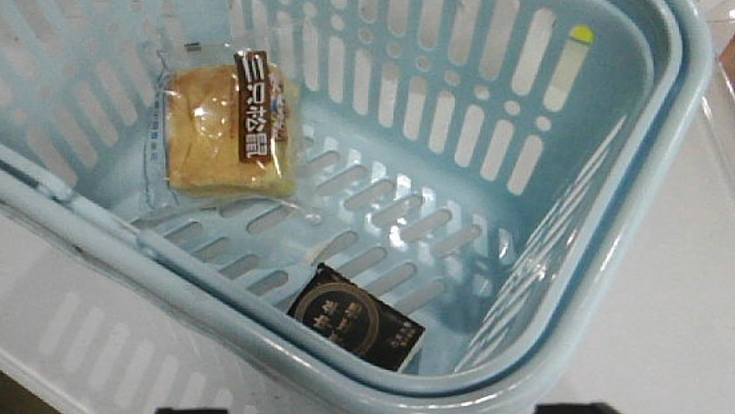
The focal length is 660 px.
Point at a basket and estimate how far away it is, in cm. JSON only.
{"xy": [495, 118], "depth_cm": 37.4}
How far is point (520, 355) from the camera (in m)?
0.20
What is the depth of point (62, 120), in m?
0.38
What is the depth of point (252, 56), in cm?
37.5
